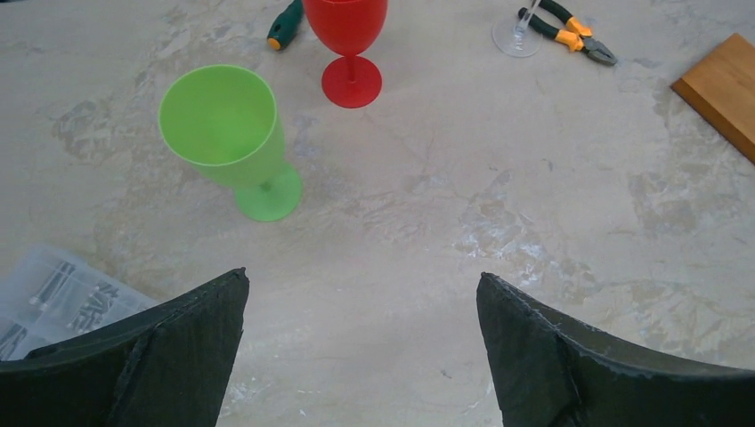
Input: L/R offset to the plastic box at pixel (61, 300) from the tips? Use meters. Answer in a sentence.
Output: Relative to the jaws, the side-to-side position of the plastic box at pixel (61, 300) is 0.31 m left.
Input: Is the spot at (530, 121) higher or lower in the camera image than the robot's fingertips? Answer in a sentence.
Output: The spot at (530, 121) is higher in the camera image.
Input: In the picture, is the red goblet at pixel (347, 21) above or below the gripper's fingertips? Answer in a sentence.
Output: The red goblet at pixel (347, 21) appears above the gripper's fingertips in the picture.
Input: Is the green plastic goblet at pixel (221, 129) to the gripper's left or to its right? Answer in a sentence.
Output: In the photo, the green plastic goblet at pixel (221, 129) is found to the left of the gripper.
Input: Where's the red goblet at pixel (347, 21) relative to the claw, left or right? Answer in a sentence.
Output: Compared with the jaws, the red goblet at pixel (347, 21) is off to the left.
